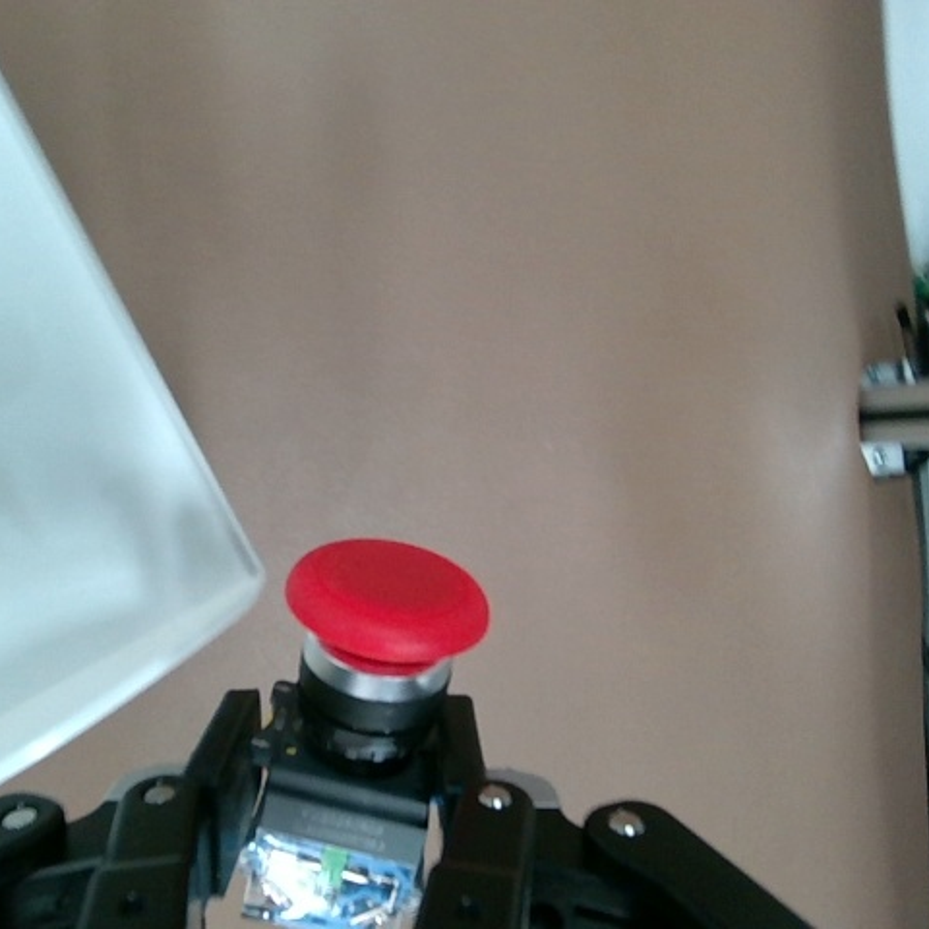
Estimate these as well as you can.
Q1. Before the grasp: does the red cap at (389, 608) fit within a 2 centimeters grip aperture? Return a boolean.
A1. False

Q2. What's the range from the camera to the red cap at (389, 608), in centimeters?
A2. 13.4 centimeters.

